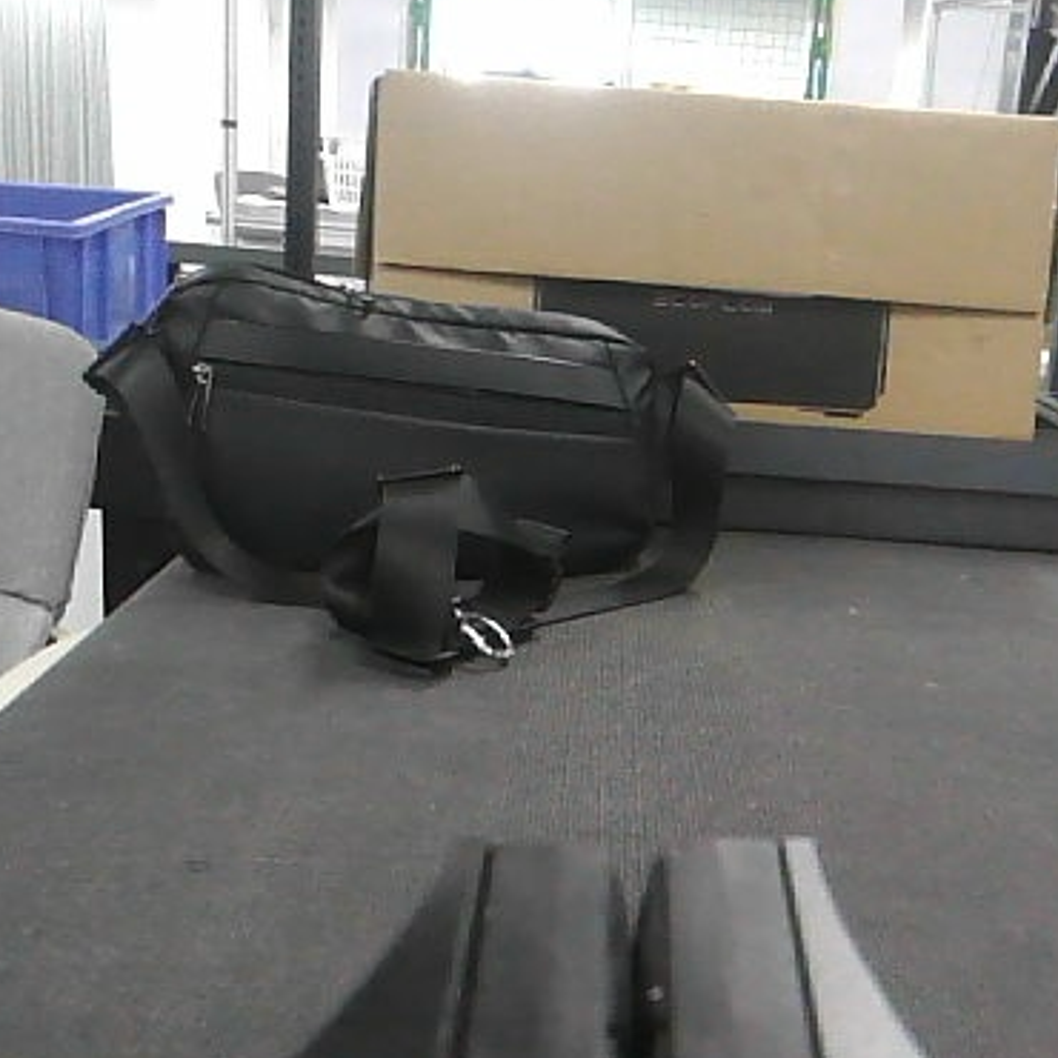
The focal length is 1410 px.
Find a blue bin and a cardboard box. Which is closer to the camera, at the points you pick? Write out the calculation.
Blue bin: pixel (72, 253), depth: about 146.9 cm
Cardboard box: pixel (759, 230), depth: about 92.8 cm
Compare the depths: 92.8 < 146.9
Closer to the camera: cardboard box
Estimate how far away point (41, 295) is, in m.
1.467
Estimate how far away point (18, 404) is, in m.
1.171
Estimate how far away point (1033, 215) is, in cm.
92.9
